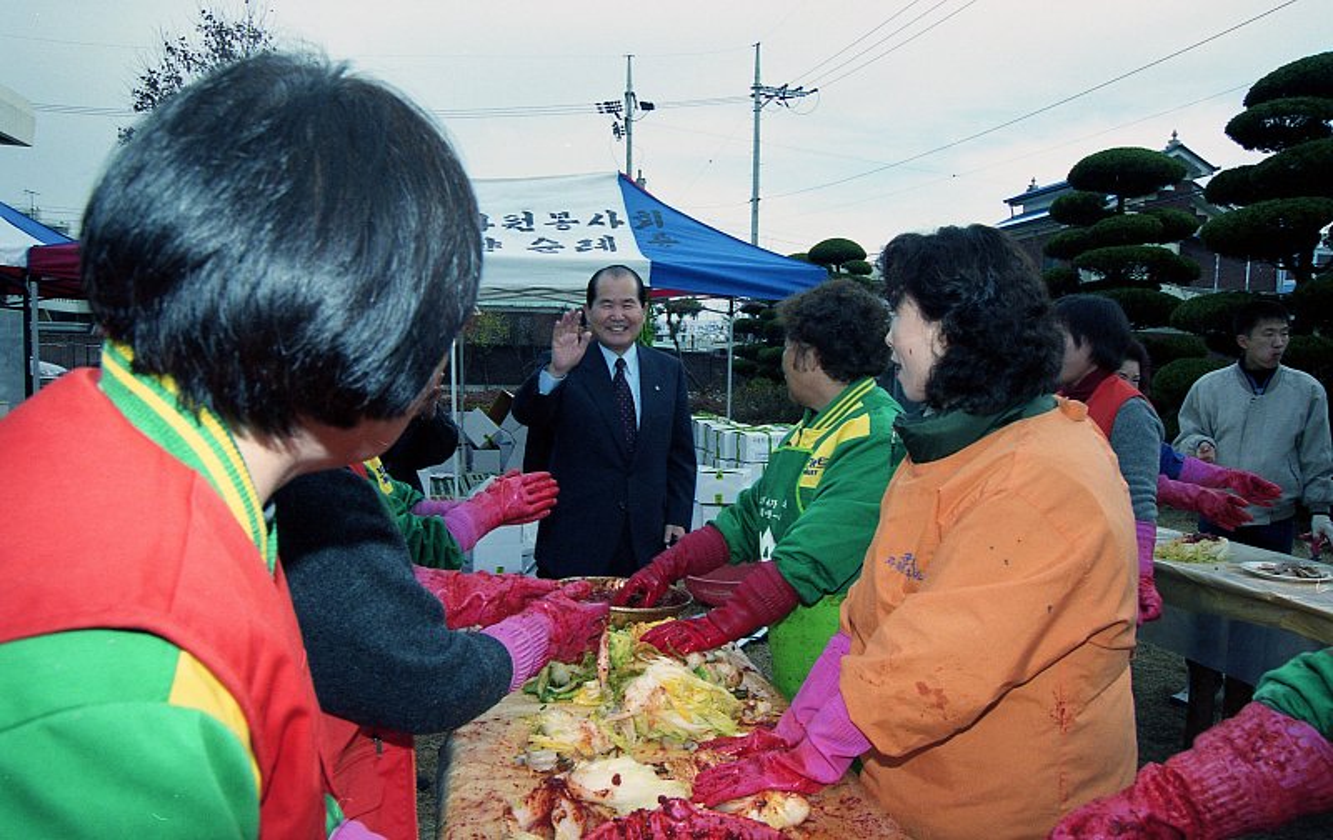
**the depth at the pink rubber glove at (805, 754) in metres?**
1.77m

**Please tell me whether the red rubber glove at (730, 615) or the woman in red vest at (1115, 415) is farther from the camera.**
the woman in red vest

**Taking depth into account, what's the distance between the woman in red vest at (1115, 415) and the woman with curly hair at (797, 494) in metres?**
1.23m

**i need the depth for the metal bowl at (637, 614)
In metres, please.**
2.51m

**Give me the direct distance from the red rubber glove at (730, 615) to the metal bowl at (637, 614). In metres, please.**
0.32m

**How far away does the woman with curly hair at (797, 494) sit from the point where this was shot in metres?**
2.49m

